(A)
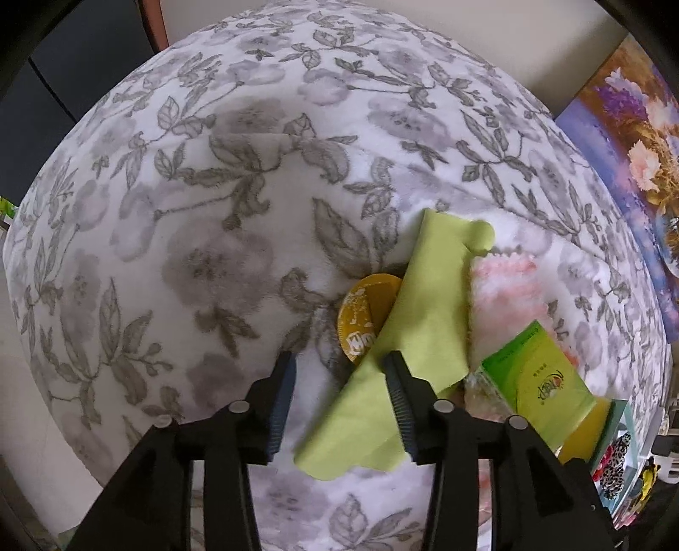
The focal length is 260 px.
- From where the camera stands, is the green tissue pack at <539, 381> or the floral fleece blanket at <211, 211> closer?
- the green tissue pack
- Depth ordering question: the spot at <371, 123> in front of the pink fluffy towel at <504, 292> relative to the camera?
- no
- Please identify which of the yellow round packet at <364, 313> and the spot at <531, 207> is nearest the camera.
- the yellow round packet at <364, 313>
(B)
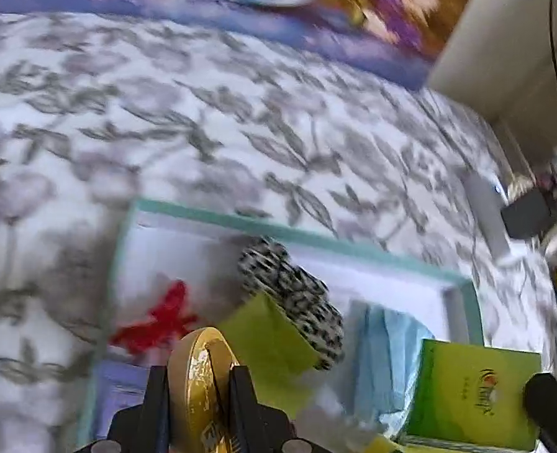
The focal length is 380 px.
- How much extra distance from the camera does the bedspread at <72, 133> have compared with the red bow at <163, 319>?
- 7 cm
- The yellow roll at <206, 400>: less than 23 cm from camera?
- yes
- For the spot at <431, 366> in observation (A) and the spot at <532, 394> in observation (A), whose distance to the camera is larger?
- the spot at <431, 366> in observation (A)
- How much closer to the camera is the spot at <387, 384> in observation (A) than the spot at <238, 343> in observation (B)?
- 9 cm
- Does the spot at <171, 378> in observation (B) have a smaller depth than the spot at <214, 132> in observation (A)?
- yes
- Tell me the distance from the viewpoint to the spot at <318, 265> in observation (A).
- 15 cm
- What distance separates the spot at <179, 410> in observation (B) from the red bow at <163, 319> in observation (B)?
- 11 cm
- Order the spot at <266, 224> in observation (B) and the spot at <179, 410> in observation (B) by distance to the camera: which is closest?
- the spot at <179, 410> in observation (B)
